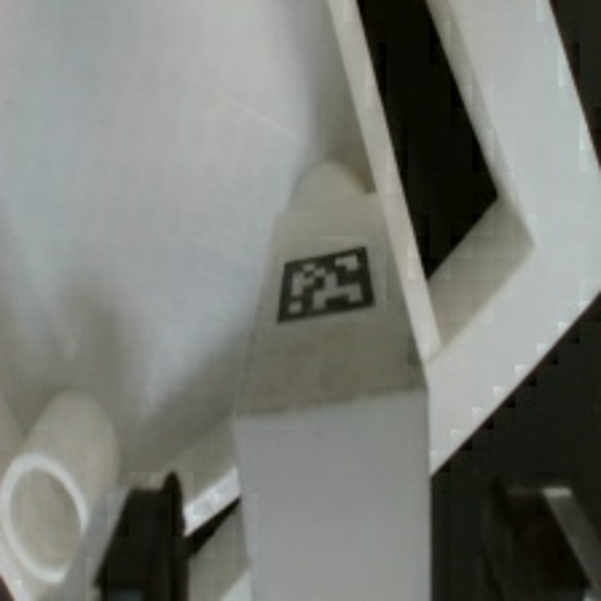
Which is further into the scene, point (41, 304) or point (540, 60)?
point (41, 304)
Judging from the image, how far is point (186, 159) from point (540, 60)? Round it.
0.11 m
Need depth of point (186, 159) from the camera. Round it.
0.15 m
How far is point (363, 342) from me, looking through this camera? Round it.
0.08 m
